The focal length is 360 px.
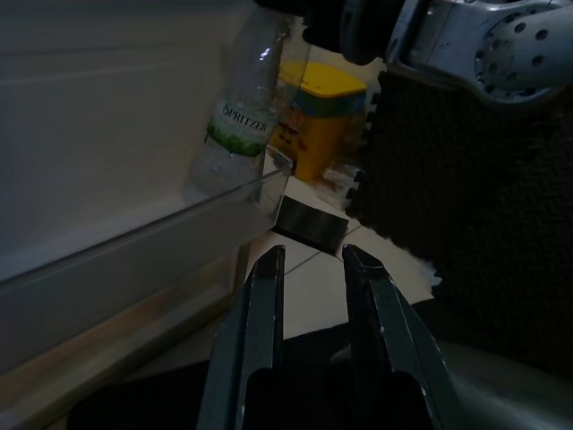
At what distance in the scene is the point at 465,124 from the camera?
32.05 inches

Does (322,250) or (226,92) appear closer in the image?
(226,92)

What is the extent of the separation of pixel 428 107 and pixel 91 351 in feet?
2.77

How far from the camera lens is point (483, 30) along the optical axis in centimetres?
20.3

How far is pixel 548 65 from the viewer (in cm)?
18.7

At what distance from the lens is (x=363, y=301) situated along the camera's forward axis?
8.5 cm

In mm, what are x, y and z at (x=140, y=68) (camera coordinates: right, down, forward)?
(-135, -134, 330)

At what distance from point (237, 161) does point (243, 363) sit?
28.8 cm

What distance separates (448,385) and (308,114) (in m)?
0.96

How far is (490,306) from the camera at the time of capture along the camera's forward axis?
790 mm

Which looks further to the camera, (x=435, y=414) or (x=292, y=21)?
(x=292, y=21)

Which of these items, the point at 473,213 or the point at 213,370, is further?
the point at 473,213

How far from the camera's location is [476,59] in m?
0.21

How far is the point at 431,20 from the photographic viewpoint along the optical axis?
217 mm

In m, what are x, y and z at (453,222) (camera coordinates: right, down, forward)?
(0.405, 0.022, 0.867)

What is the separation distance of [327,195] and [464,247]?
0.39 metres

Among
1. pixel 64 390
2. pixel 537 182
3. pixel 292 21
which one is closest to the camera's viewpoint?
pixel 292 21

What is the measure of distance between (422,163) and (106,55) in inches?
30.03

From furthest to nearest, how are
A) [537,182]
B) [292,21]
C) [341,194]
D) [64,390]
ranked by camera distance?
1. [341,194]
2. [537,182]
3. [64,390]
4. [292,21]

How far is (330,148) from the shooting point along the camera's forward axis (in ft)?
3.45

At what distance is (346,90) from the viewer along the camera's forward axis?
96.1cm

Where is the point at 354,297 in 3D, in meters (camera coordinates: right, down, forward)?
(0.017, 0.022, 0.092)

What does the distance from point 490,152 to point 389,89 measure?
0.32m
